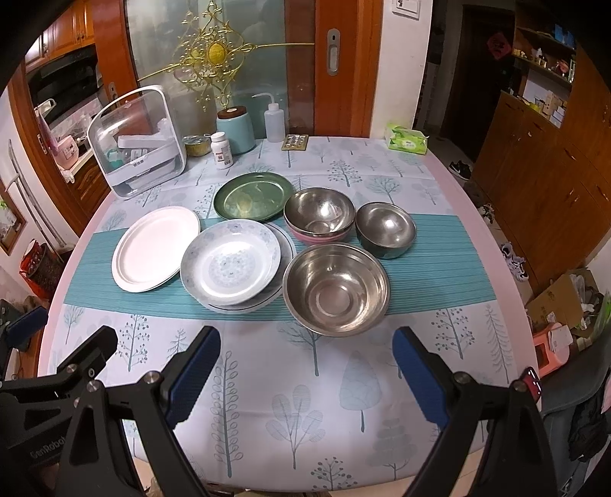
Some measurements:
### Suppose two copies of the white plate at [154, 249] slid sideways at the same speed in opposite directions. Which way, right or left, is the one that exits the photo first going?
left

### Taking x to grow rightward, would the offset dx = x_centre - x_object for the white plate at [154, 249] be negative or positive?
positive

